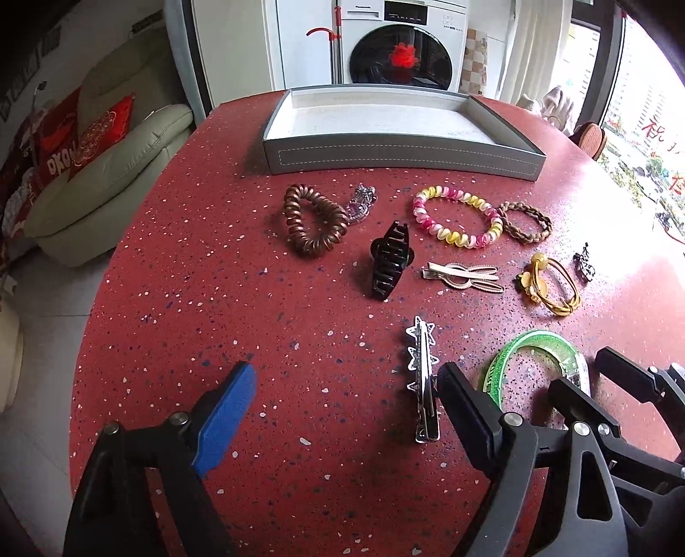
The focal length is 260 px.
Q1. Does the surface at (135,408) lie beyond 0.2 metres of the camera? Reply YES or NO.
A1. NO

Q2. What's the distance to the surface at (352,353) from the camera position, in m?
A2. 0.132 metres

Q3. For this image, is the camera closer to the surface at (412,81) or not, when compared with the surface at (439,229)? Reply YES or NO.
A3. NO

Q4. The surface at (353,295) or the surface at (302,503), farther from camera?
A4. The surface at (353,295)

Q5. From where this photo was taken, how far away is the surface at (268,499), in m?
A5. 0.092 metres

Q6. dist the surface at (353,295) to the surface at (412,81), in m?
A6. 2.469 metres

